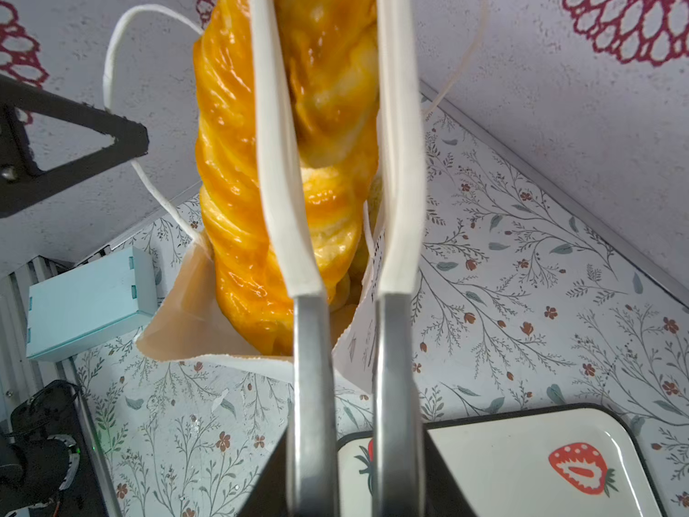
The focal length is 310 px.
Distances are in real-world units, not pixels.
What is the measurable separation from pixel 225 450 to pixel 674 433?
53.1 centimetres

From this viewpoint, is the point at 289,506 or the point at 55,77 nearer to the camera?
the point at 289,506

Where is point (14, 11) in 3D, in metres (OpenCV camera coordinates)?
(-0.354, -0.250, 0.341)

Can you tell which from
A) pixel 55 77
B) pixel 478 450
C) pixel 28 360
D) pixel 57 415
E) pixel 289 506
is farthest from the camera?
pixel 28 360

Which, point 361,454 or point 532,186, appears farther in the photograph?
point 532,186

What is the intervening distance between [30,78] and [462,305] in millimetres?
608

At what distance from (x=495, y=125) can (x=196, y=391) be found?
2.035 feet

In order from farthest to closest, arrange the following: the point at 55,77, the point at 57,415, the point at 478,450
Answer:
the point at 57,415
the point at 55,77
the point at 478,450

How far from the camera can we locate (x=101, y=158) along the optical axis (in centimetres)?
18.6

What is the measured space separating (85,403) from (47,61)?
1.348 feet

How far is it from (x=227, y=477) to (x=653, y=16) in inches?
26.40

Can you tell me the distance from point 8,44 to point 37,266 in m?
0.324

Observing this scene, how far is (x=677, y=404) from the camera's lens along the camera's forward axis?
0.354 m

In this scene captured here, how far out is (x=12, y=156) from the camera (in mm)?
167

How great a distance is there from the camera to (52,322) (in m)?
0.441

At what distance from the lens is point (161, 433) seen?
41.1 cm

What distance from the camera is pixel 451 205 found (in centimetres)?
48.7

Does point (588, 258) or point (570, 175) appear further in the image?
point (570, 175)

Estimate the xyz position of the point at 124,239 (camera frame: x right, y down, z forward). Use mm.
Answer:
(-385, -32, 556)

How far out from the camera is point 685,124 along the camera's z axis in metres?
0.326

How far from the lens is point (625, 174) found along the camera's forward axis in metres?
0.407

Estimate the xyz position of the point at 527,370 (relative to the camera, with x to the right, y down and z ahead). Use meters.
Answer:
(0.234, 0.133, 0.386)

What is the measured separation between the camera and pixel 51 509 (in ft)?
1.257
